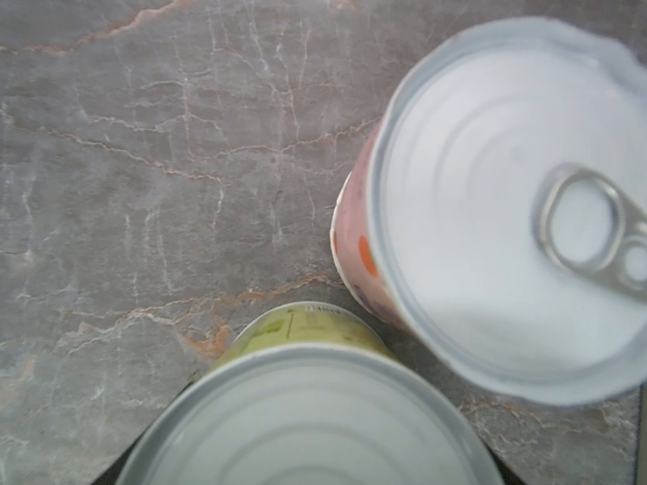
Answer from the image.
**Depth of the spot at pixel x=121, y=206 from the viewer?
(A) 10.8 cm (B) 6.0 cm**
(A) 10.8 cm

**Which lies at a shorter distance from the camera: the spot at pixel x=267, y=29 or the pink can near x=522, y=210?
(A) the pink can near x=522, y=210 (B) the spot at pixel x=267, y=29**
(A) the pink can near x=522, y=210

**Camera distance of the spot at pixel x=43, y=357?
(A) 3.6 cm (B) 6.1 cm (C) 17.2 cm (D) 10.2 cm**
(D) 10.2 cm

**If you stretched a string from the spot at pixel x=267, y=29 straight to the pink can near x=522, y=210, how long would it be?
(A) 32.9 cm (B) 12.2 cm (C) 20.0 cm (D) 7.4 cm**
(B) 12.2 cm

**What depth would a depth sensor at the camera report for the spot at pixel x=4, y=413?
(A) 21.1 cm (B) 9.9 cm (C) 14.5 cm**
(B) 9.9 cm

